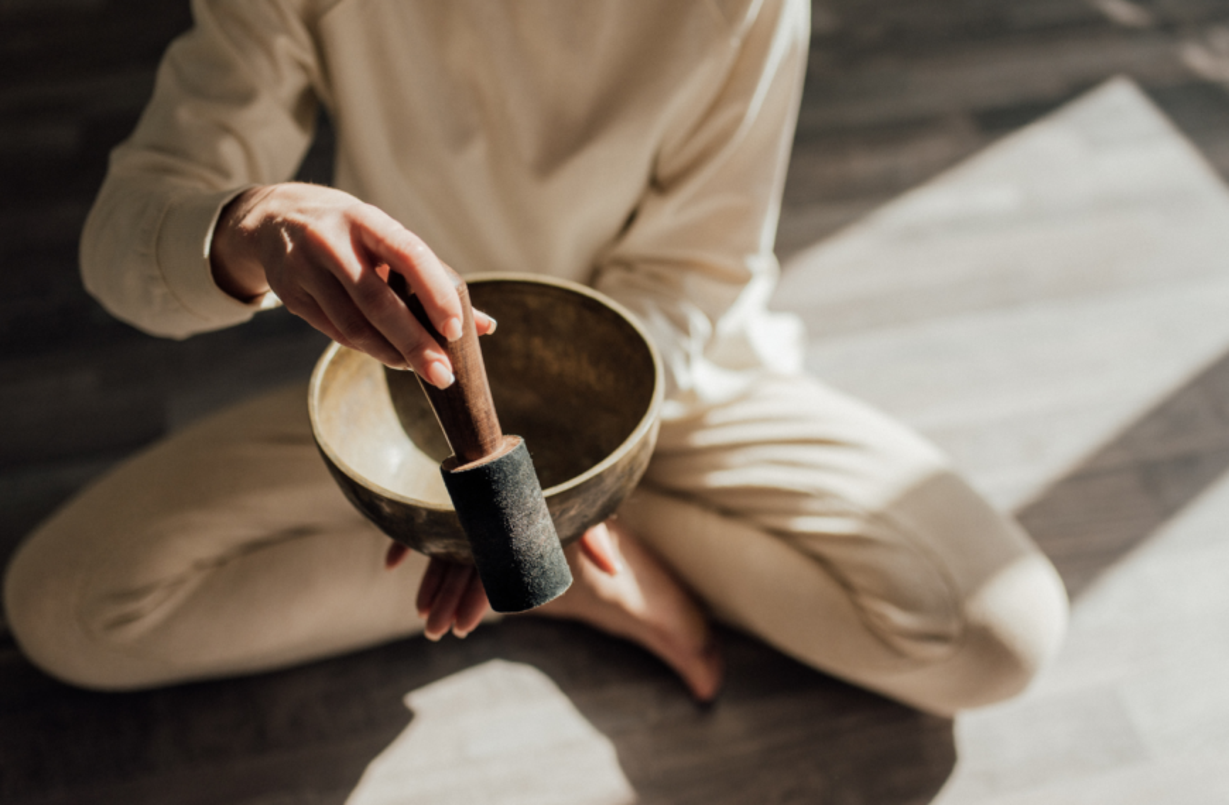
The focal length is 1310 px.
Prompt: How long is it, the wooden mallet? Answer in a sentence.
Response: It comes to about 17 cm.

Prompt: I'm curious how wide the wooden mallet is. Answer in a sentence.
Response: I'd estimate 4 cm.

Prompt: With the gripper opened to 8.5 cm, will the brass singing bowl at pixel [534, 396] fit between the fingers? (Y/N)
Response: N

Prompt: Please tell me the depth of the wooden mallet as seen from the camera. Answer in a sentence.
Response: That's 60 cm.

